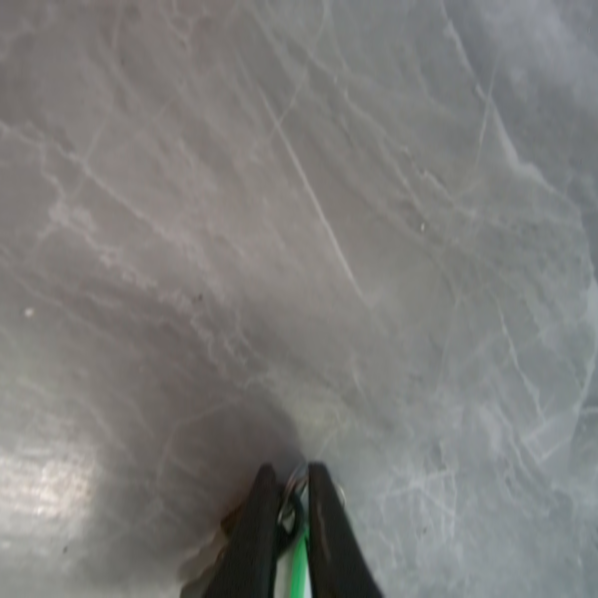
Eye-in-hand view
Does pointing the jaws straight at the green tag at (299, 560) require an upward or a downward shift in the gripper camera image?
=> down
